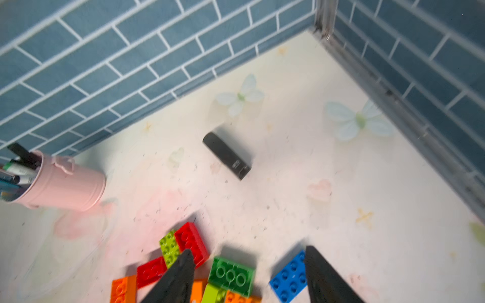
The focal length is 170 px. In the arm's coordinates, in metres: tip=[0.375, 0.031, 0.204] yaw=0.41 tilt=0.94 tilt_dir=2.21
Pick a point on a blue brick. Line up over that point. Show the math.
Blue brick: pixel (289, 278)
Going straight down, the gripper lands at: (282, 248)
Offset right in the picture: about 0.008 m
Offset up in the picture: about -0.033 m
Picture right, in the arm's axes = (cos(yaw), sin(yaw)) = (cos(0.41), sin(0.41)) = (0.917, 0.399)
Picture up, in the arm's axes = (-sin(yaw), cos(yaw)) = (-0.399, 0.917)
Move = offset right * picture right + offset up * picture up = 0.008 * (0.917, 0.399) + (-0.033) * (-0.399, 0.917) = (0.021, -0.027) m
Target = tip + move = (0.375, 0.031) + (0.021, -0.027) = (0.396, 0.004) m
Distance to move = sqrt(0.021^2 + (-0.027)^2) = 0.034 m
Already lined up (within 0.02 m)? 0.034 >= 0.02, so no
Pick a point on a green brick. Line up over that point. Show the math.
Green brick: pixel (232, 274)
Going straight down, the gripper lands at: (282, 248)
Offset right in the picture: about -0.073 m
Offset up in the picture: about -0.033 m
Picture right, in the arm's axes = (cos(yaw), sin(yaw)) = (cos(0.41), sin(0.41)) = (0.917, 0.399)
Picture up, in the arm's axes = (-sin(yaw), cos(yaw)) = (-0.399, 0.917)
Move = offset right * picture right + offset up * picture up = -0.073 * (0.917, 0.399) + (-0.033) * (-0.399, 0.917) = (-0.054, -0.059) m
Target = tip + move = (0.375, 0.031) + (-0.054, -0.059) = (0.321, -0.028) m
Distance to move = sqrt((-0.054)^2 + (-0.059)^2) = 0.080 m
Already lined up (within 0.02 m)? 0.080 >= 0.02, so no
